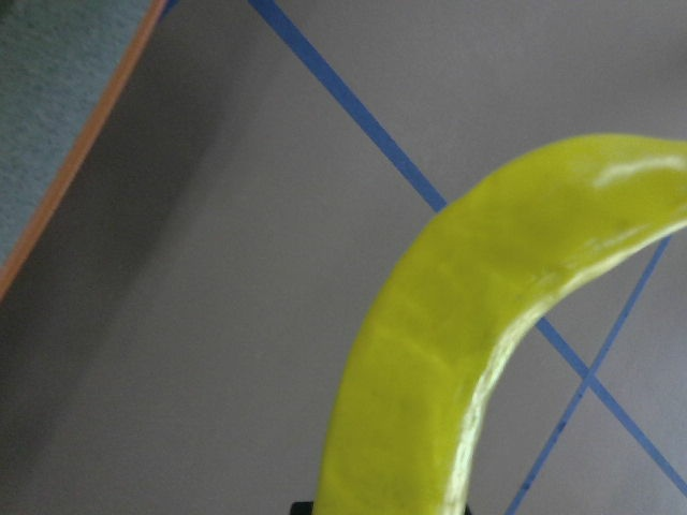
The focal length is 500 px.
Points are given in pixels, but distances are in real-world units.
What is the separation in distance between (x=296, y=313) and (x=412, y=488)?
0.167 metres

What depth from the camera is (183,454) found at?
25.6 cm

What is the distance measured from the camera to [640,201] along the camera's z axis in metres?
0.106

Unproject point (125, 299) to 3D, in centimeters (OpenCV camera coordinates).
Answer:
(-10.1, 1.9, 23.0)

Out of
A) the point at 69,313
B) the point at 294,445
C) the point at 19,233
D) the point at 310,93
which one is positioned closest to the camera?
the point at 19,233

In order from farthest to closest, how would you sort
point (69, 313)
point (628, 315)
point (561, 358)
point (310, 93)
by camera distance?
point (628, 315), point (561, 358), point (310, 93), point (69, 313)

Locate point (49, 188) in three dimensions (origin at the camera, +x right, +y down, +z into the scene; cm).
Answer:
(-9.5, -2.3, 16.0)

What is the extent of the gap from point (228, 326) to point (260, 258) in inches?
1.53

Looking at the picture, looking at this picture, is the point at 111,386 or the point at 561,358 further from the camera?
the point at 561,358

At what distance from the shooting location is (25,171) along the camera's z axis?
0.523 feet

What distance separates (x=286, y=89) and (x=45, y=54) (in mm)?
115

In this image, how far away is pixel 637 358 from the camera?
0.445 meters

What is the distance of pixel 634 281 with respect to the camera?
424 mm

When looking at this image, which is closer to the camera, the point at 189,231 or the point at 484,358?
the point at 484,358

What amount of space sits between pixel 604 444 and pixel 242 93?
424 millimetres

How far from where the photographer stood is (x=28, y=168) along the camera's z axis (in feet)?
0.523

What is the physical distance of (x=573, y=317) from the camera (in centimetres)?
39.2

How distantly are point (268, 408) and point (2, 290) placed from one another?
0.154 m

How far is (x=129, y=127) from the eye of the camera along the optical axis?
0.720 feet

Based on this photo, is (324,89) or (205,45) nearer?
(205,45)

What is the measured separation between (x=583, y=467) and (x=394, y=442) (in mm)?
395

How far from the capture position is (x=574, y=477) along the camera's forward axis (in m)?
0.427

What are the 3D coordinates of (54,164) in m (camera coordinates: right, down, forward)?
(-0.093, -0.031, 0.161)
